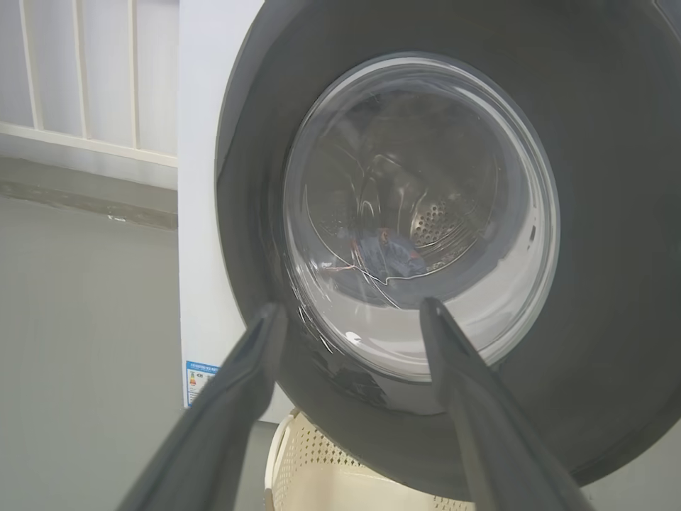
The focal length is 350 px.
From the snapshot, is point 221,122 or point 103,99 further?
point 103,99

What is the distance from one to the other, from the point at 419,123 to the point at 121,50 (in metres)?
1.234

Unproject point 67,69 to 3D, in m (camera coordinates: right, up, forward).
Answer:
(-0.934, 0.636, 1.226)

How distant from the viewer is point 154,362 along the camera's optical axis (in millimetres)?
743

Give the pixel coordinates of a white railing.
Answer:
(50, 134)

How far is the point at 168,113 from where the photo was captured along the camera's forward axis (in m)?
1.268

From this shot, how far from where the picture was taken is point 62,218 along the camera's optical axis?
4.208 ft

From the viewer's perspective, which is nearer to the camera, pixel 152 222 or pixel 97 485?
pixel 97 485

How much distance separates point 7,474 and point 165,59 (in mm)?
1190

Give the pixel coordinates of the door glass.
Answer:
[390,256]

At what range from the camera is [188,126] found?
1.423 ft

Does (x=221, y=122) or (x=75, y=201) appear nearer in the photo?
(x=221, y=122)

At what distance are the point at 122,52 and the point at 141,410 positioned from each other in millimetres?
1167

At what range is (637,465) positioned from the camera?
0.680 meters

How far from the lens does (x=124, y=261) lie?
109.6cm

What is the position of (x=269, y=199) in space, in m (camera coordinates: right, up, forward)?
(-0.084, 0.066, 0.430)

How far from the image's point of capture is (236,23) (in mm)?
390

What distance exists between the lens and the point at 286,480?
19.71 inches

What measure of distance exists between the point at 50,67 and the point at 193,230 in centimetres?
124.9
